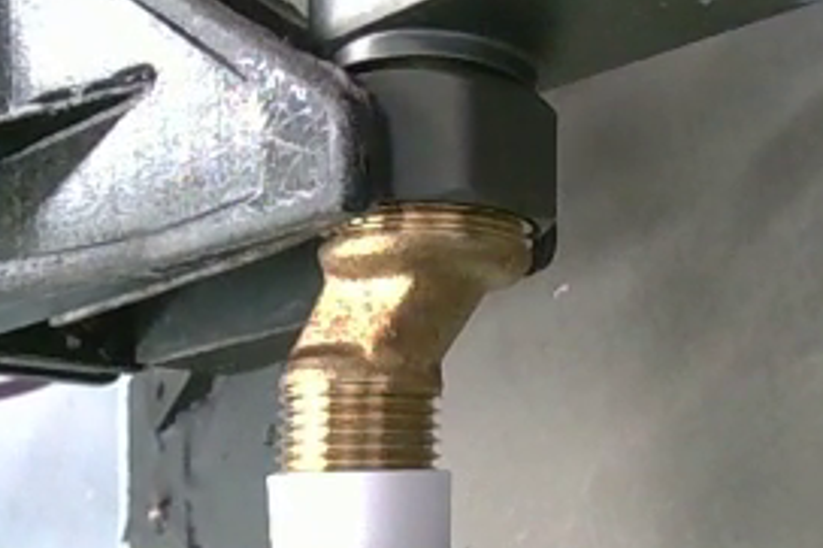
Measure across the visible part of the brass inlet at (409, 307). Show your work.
Real size ≈ 3.0 cm
Endpoints: (362, 468), (440, 204)
Size in pixels = √((440 − 362)² + (468 − 204)²) = 275 px
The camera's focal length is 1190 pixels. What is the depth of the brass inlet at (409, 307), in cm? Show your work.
Distance = focal length × real size ÷ size in pixels = 1190 × 3.0 ÷ 275 = 13.0 cm
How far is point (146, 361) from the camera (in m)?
0.20
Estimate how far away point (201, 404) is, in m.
0.35
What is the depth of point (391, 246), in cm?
13.1
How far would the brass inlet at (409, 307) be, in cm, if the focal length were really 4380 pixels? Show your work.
Distance = focal length × real size ÷ size in pixels = 4380 × 3.0 ÷ 275 = 47.8 cm
